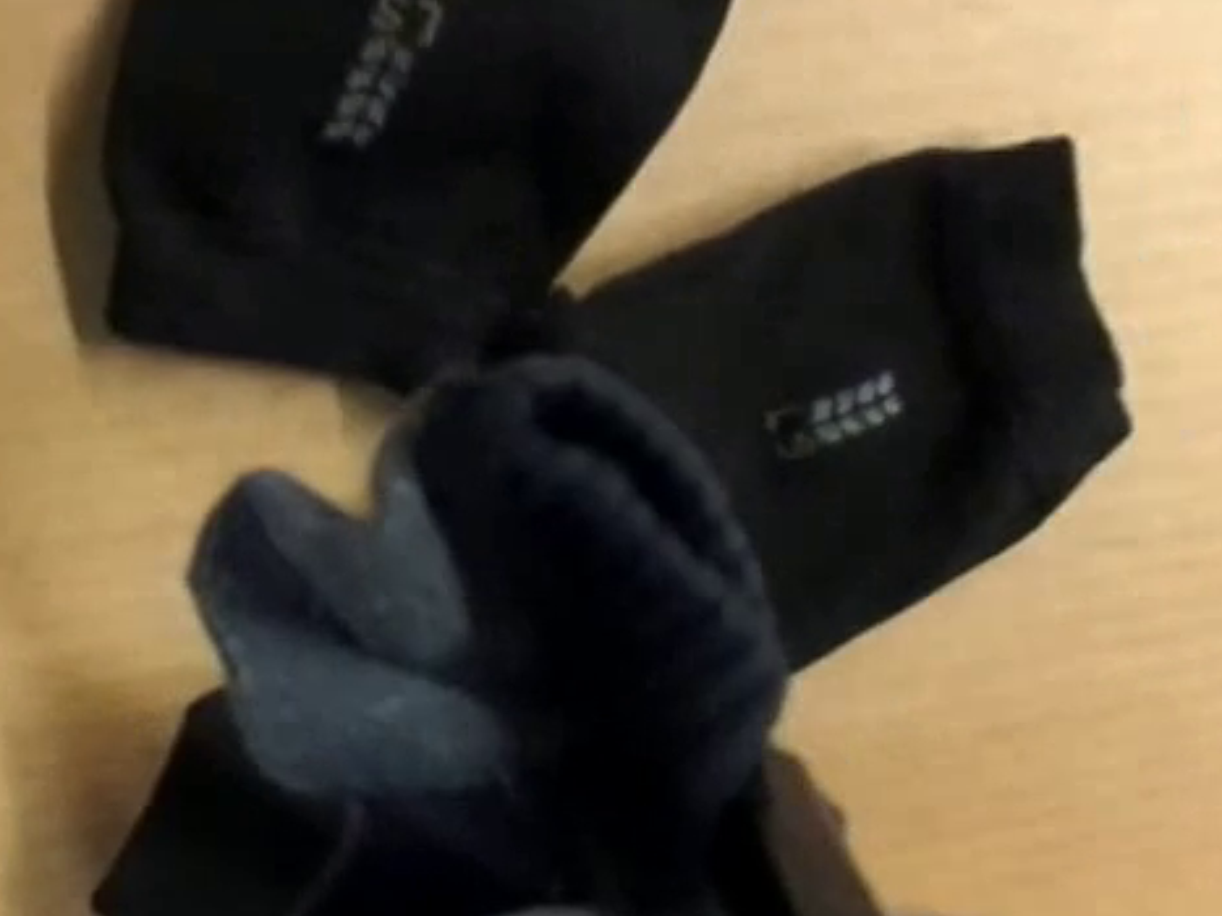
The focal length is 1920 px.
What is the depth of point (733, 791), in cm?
15.6
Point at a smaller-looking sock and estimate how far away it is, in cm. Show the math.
Location: (859, 338)
Edges: (782, 204), (983, 559)
Apparent size = √((983 − 782)² + (559 − 204)²) = 408 px
Physical size ≈ 7.1 cm
Distance = focal length × physical size / apparent size = 1920 × 7.1 / 408 = 33.4 cm
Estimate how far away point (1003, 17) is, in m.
0.314
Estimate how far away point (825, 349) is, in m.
0.319
